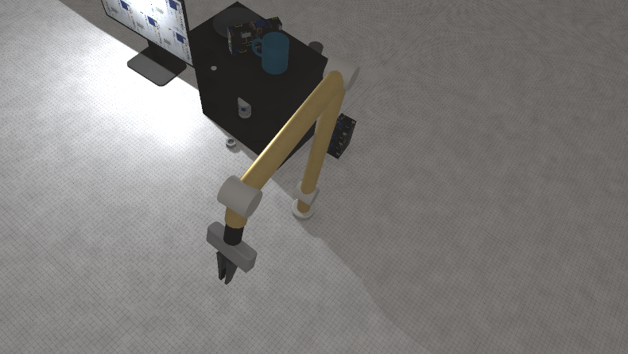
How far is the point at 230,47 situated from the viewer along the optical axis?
1.285m

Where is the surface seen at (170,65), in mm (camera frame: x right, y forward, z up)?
(-637, 1791, 494)

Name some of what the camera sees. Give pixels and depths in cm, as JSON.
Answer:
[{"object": "bottle", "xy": [244, 108], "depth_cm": 147.1}, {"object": "monitor", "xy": [149, 21], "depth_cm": 156.7}, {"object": "box", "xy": [250, 33], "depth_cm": 124.9}]

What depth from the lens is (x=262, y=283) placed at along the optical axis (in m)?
1.357

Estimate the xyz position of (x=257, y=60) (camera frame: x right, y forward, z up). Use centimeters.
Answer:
(-18.0, 129.8, 37.1)

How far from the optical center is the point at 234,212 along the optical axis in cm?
82.9

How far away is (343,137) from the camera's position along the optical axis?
1.517 metres

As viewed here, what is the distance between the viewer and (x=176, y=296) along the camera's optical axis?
1.305 meters

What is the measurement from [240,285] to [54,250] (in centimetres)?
62.6

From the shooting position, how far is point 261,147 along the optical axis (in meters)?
1.625

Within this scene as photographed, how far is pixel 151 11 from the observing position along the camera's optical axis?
4.941 ft

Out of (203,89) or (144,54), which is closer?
(203,89)

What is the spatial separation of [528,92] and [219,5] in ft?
5.142

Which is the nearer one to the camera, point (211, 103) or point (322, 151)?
point (322, 151)

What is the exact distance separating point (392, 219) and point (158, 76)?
1.154 metres

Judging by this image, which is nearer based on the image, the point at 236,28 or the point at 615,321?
the point at 236,28

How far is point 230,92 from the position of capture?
61.99 inches

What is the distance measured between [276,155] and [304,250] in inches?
25.55
